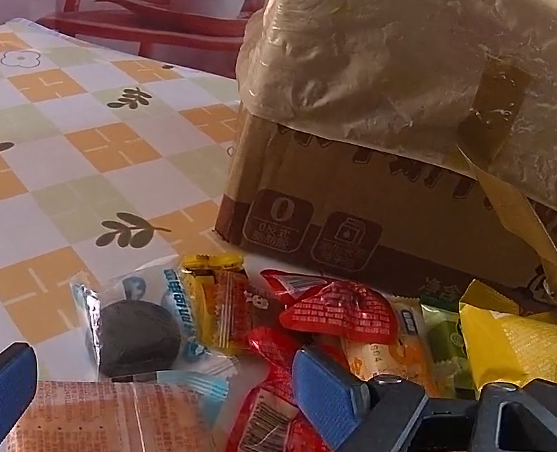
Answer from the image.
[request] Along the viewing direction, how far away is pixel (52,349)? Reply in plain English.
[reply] That's 23.6 cm.
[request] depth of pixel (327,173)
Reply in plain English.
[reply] 29.2 cm from the camera.
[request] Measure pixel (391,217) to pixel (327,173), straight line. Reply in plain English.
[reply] I get 4.9 cm.
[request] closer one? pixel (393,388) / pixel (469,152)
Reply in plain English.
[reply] That would be pixel (393,388).
